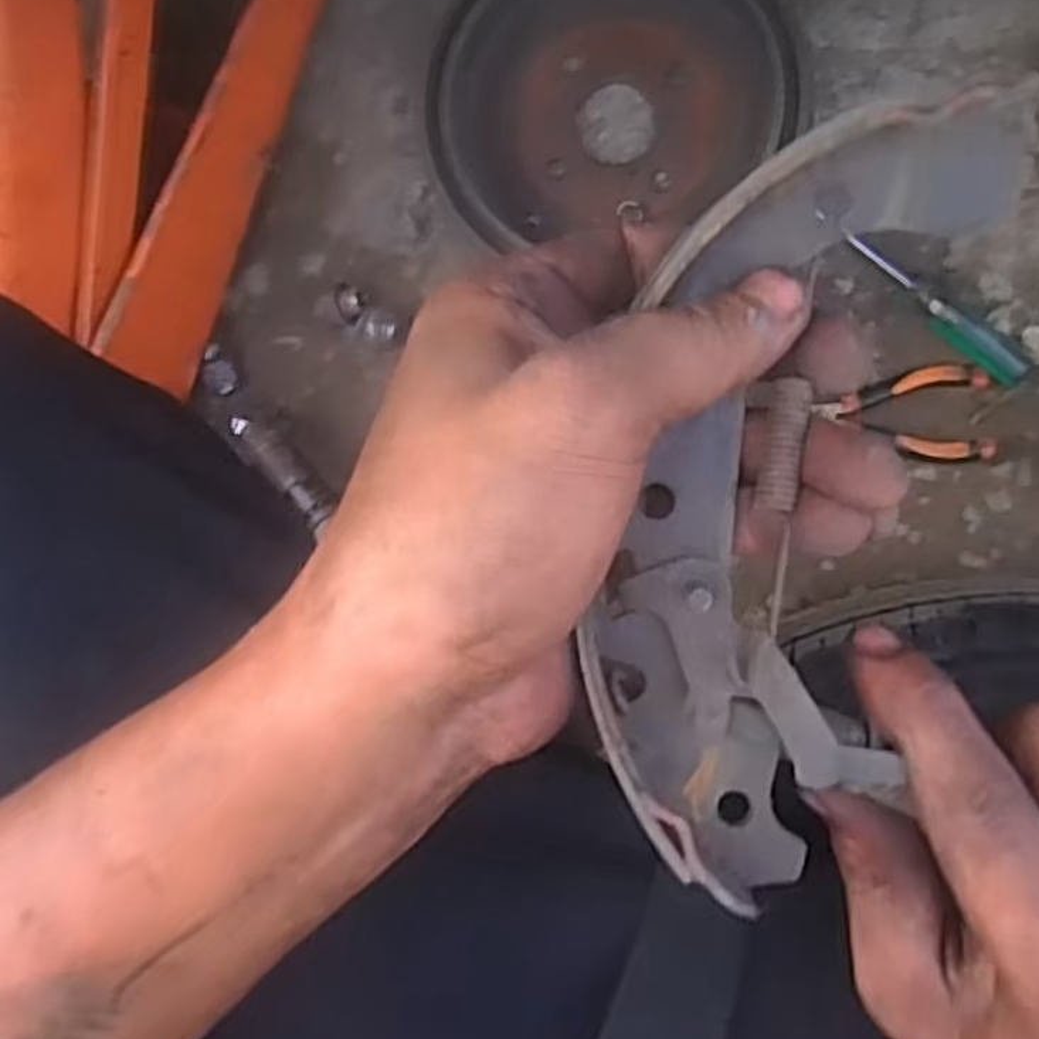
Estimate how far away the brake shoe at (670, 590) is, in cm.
20.9
